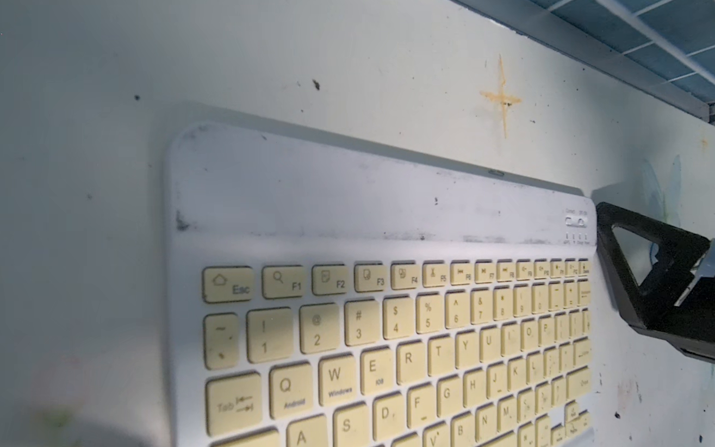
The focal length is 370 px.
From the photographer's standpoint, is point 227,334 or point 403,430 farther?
point 403,430

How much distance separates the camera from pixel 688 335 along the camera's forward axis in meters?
0.197

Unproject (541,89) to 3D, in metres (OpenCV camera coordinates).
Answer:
(0.105, -0.070, 0.220)

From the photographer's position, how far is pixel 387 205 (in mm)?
133

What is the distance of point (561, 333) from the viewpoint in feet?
0.639

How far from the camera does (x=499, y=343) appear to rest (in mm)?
163

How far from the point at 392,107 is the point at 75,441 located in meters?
0.143

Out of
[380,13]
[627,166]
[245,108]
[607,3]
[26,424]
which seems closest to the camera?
[26,424]

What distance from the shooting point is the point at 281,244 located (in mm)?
109

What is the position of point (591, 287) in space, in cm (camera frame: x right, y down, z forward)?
(14.6, 3.8, 22.7)

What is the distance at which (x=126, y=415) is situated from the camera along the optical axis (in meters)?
0.091

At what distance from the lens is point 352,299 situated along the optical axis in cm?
12.0

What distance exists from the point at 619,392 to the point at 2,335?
326 millimetres

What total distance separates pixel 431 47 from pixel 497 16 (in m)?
0.067

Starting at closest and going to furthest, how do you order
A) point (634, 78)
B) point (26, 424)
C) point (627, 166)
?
point (26, 424), point (627, 166), point (634, 78)

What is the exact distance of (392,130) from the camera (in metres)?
0.152

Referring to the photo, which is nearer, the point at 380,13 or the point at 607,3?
the point at 380,13

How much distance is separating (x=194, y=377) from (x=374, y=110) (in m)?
0.108

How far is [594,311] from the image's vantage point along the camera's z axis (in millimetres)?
229

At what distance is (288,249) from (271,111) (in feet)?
0.143

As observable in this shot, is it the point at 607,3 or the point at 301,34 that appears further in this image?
the point at 607,3

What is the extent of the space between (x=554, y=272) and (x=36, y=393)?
0.700 feet

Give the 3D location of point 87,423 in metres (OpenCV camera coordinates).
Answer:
(-0.068, 0.047, 0.087)
